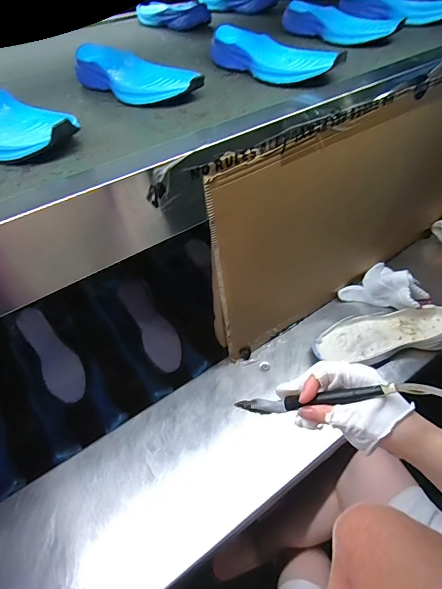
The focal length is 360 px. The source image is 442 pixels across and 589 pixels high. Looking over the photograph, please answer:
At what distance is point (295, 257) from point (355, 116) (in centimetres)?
28.3

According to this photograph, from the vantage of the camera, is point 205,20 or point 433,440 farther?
point 205,20

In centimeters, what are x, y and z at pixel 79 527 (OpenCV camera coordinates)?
(-20.6, 33.9, 52.9)

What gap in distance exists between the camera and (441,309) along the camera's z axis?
0.707 meters

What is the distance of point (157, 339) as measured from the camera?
30.31 inches

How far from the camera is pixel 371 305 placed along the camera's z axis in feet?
2.570

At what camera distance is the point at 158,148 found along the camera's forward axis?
1.332 feet

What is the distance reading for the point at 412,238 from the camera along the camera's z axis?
0.903 metres

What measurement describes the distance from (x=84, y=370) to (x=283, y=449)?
1.388 feet

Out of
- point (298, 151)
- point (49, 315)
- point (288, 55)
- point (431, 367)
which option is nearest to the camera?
point (298, 151)

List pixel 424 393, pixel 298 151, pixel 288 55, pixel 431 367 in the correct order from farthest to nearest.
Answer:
pixel 431 367 > pixel 288 55 > pixel 298 151 > pixel 424 393

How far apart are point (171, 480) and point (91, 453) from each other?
144 mm

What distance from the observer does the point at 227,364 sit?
0.703 m

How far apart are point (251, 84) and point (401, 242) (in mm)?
548

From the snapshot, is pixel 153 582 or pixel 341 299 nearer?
pixel 153 582

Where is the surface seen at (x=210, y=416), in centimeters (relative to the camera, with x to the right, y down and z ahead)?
(-1.8, 21.0, 62.9)

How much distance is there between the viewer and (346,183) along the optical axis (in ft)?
2.266

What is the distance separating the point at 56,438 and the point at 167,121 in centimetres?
59.6

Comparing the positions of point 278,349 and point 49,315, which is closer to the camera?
point 278,349

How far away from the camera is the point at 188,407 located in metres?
0.645

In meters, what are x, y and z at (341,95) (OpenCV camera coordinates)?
(0.161, -0.265, 0.485)

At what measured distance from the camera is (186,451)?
592 millimetres

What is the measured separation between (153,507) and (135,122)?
0.546 m
